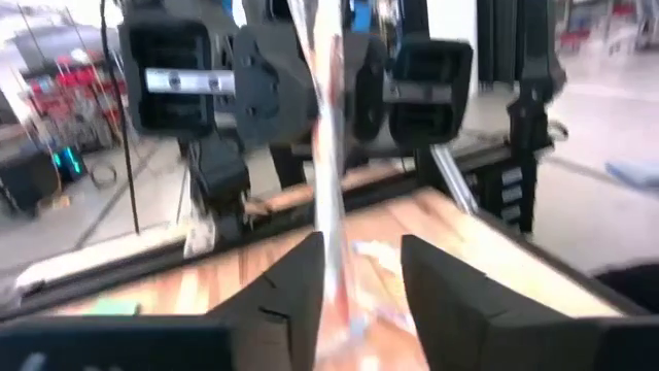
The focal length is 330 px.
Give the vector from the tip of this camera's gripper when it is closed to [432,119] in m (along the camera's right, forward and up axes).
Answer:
(0.050, 0.090, 0.061)

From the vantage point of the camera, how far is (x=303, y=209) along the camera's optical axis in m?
0.583

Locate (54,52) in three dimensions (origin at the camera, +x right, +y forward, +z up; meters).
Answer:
(-3.454, 4.092, 1.694)

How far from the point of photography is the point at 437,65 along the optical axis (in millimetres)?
191

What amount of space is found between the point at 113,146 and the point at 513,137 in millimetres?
5525

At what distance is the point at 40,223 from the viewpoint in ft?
10.381

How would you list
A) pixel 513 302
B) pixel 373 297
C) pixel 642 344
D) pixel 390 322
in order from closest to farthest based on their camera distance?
pixel 642 344
pixel 513 302
pixel 390 322
pixel 373 297

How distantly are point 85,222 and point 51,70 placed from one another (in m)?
2.486

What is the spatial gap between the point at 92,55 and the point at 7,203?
207.8cm

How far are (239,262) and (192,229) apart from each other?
13.9cm

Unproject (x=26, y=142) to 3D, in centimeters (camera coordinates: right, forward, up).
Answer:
(-371.7, 400.4, 55.7)

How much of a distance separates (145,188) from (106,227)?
2.670 feet

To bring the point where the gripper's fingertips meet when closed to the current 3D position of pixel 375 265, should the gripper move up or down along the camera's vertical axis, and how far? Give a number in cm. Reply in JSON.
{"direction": "down", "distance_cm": 8.4}

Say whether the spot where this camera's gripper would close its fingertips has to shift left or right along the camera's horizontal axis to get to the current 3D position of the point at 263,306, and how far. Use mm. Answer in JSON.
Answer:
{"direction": "left", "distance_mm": 23}

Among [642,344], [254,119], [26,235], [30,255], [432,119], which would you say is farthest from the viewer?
[26,235]

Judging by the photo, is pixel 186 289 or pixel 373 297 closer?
pixel 373 297

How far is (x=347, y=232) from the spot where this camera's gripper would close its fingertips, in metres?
0.429

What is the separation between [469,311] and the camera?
0.064 metres

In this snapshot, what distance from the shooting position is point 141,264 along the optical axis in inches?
21.47

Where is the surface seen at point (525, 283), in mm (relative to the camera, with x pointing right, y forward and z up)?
(217, 371, -107)

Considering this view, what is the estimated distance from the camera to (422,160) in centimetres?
59.7

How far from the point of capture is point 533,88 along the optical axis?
60.0 cm

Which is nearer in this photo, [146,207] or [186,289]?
[186,289]

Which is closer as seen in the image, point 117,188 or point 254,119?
point 254,119

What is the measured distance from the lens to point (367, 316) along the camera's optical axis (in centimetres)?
37.1

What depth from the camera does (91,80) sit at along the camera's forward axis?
437.9 centimetres

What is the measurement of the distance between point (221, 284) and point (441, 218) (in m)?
0.344
